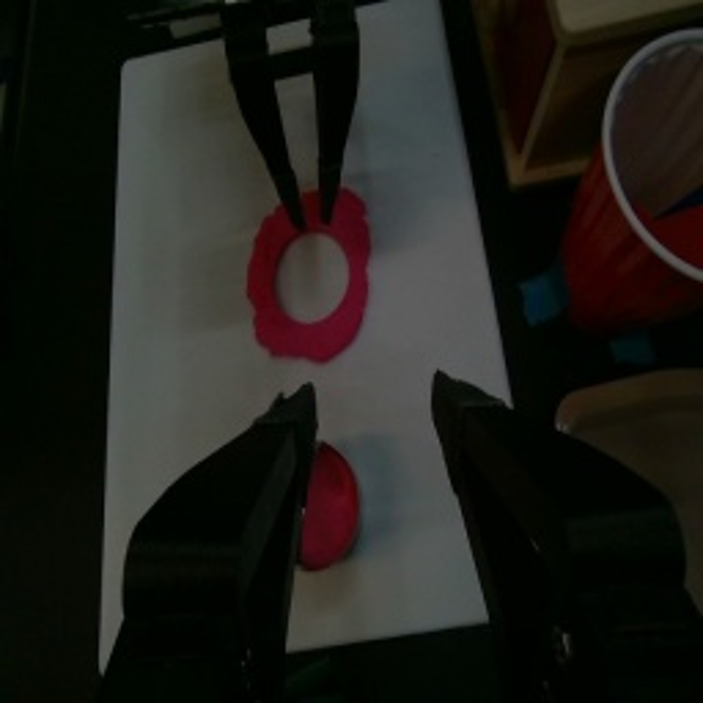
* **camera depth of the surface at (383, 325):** 11 inches
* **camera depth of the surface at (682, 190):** 10 inches
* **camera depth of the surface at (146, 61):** 14 inches
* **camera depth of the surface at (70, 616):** 11 inches
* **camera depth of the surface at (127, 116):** 14 inches
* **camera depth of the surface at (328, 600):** 10 inches
